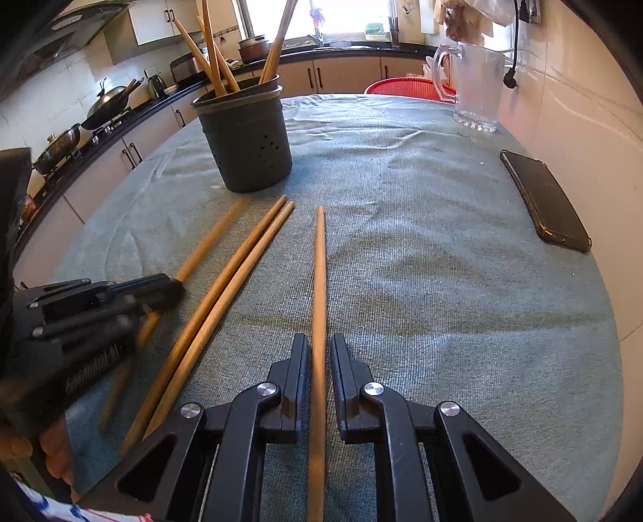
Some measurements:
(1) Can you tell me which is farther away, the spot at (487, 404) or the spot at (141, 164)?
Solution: The spot at (141, 164) sits farther back.
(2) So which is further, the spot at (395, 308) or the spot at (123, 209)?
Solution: Looks like the spot at (123, 209).
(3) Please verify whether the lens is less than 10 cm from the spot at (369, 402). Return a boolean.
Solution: True
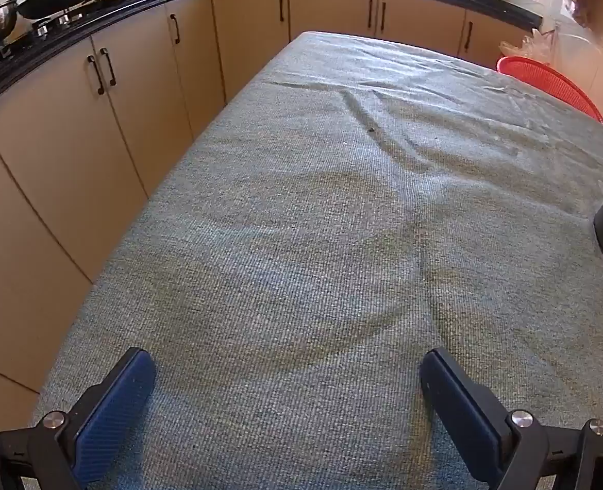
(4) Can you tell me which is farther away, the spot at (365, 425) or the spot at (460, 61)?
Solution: The spot at (460, 61) sits farther back.
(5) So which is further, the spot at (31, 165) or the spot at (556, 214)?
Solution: Looks like the spot at (31, 165).
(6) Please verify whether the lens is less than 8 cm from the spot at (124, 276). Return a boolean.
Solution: False
